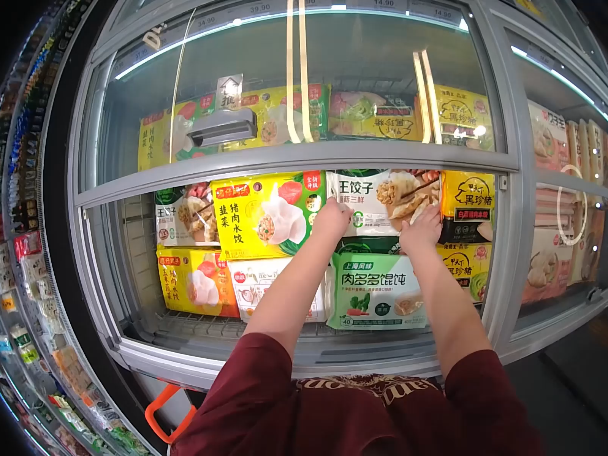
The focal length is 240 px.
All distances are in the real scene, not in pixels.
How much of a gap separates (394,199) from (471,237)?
0.669 feet

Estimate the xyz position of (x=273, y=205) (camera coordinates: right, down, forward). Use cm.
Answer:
(-6.8, -5.1, 52.6)

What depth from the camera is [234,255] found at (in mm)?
562

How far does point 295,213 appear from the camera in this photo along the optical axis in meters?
0.526

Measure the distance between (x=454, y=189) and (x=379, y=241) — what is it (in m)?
0.210

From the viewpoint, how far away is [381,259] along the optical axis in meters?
0.467

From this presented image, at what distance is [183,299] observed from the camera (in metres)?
0.630

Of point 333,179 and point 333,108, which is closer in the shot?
point 333,179

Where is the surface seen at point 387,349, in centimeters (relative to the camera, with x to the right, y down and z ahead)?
(20.0, 29.7, 49.5)

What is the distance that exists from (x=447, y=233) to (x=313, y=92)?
0.459 meters

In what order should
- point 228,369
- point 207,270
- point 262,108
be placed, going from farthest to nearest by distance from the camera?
point 207,270
point 262,108
point 228,369

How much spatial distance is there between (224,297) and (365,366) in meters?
0.453

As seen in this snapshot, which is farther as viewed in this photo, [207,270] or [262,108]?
[207,270]

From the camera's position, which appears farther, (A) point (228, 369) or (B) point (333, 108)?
(B) point (333, 108)

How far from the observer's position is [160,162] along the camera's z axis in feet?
1.727

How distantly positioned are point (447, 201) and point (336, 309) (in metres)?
0.338

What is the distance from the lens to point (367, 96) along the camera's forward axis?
1.828 feet

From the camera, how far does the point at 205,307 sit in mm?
634

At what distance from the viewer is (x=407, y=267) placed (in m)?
0.462

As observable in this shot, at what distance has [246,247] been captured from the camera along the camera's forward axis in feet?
1.820

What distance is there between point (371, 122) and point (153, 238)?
75.9 cm

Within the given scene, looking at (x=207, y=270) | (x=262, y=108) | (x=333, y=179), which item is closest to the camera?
(x=333, y=179)

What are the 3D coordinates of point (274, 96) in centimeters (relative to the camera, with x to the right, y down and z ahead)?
(-8.0, -33.4, 53.1)
